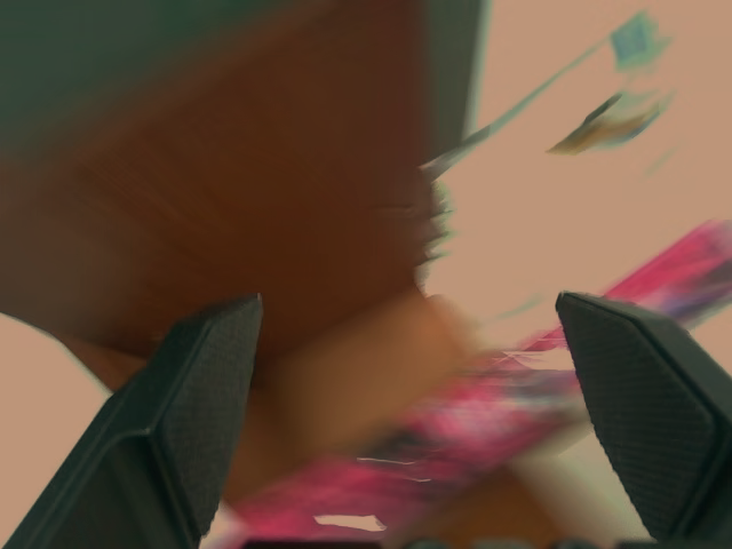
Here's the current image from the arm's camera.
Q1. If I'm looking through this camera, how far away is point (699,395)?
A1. 62 mm.

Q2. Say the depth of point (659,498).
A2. 70 mm.

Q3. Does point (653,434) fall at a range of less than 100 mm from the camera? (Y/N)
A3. Y.

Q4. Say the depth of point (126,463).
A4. 59 mm.

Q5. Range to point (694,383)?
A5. 63 mm.

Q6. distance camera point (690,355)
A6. 69 mm.

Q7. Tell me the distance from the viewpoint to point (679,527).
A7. 66 mm.

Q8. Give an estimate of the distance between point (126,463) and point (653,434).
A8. 78 mm.

